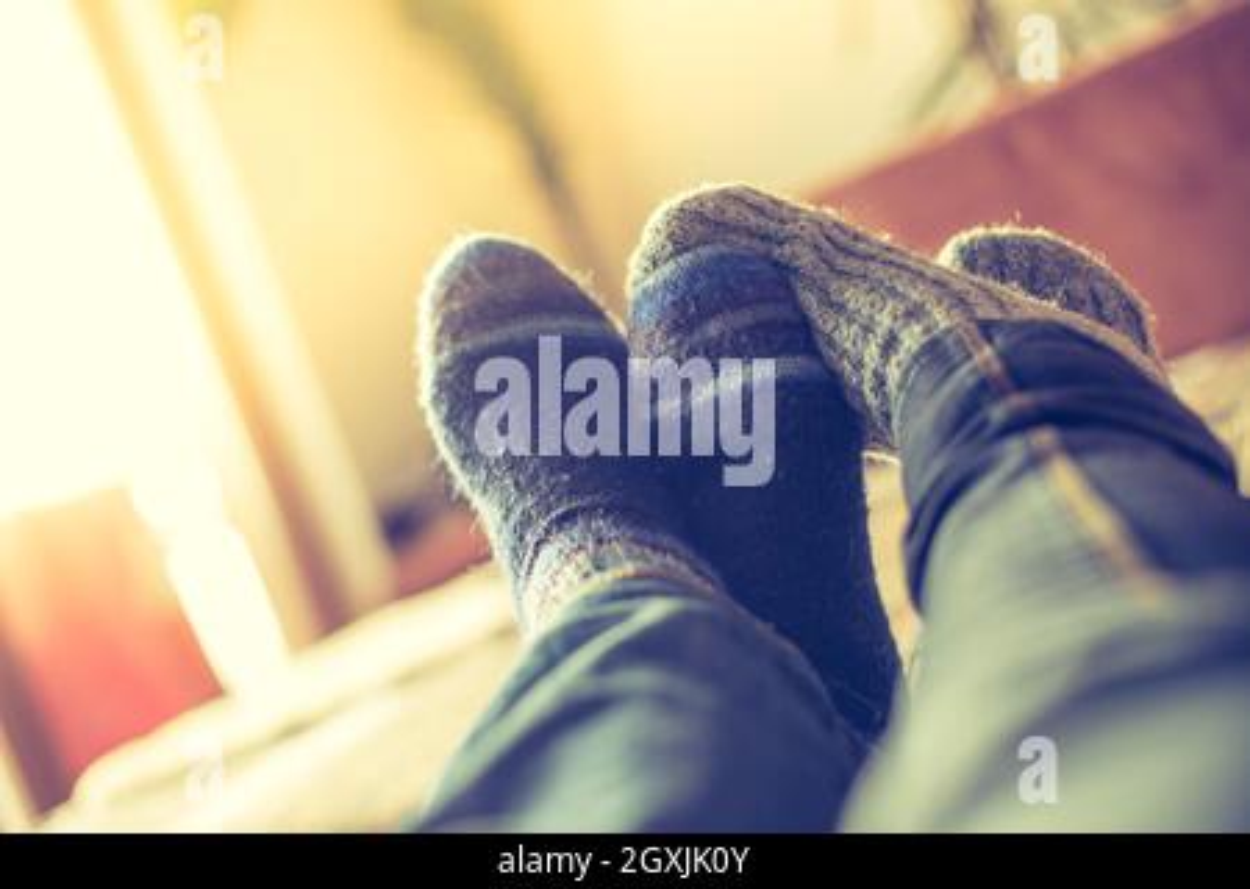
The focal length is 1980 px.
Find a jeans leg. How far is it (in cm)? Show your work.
Pixel: (654, 726)
Endpoints: (465, 743), (837, 715)
Span in pixels = √((837 − 465)² + (743 − 715)²) = 373 px
Actual span ≈ 16.0 cm
Depth = focal length × actual span / span in pixels = 1980 × 16.0 / 373 = 84.9 cm
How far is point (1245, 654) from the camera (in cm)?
69.3
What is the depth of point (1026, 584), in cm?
78.1
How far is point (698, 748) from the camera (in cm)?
80.9
